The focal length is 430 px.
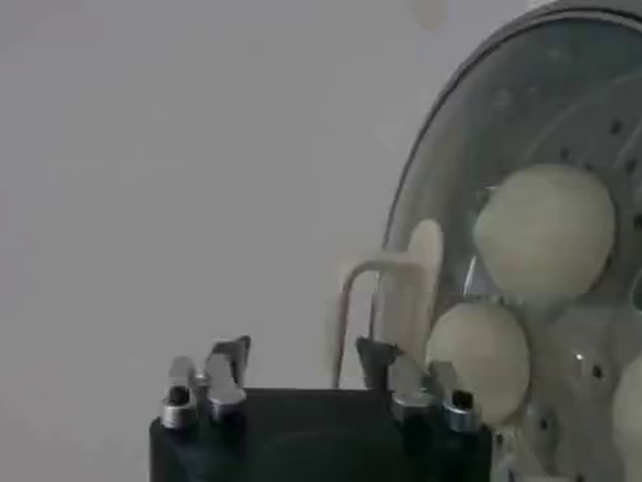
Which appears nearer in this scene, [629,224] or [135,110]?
[629,224]

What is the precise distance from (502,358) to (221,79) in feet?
1.40

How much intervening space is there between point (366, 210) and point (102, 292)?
0.34 m

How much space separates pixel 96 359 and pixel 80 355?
0.02 meters

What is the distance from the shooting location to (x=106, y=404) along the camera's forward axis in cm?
51.9

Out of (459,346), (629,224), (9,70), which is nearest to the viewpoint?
(629,224)

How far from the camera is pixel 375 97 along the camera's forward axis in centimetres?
53.3

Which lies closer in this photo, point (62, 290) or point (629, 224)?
point (629, 224)

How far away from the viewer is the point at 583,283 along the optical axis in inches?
9.26

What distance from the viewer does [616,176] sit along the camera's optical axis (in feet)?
0.72

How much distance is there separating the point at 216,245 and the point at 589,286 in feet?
1.29

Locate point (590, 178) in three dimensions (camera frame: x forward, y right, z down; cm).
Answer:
(23.2, 13.8, -3.2)

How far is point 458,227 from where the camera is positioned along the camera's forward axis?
306 mm

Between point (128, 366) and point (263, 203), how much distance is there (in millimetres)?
263

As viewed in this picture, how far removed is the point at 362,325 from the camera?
55.3 cm

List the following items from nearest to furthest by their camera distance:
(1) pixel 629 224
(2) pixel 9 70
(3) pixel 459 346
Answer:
(1) pixel 629 224 < (3) pixel 459 346 < (2) pixel 9 70

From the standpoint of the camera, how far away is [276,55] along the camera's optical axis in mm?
514

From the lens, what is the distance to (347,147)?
53.3cm

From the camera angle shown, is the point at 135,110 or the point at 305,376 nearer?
the point at 135,110

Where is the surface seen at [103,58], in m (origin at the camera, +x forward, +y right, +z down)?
(0.489, -0.257, -0.216)

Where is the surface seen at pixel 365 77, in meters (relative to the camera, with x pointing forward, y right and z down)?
(0.529, 0.053, -0.198)

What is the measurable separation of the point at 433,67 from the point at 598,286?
38.9cm

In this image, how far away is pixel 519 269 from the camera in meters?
0.25
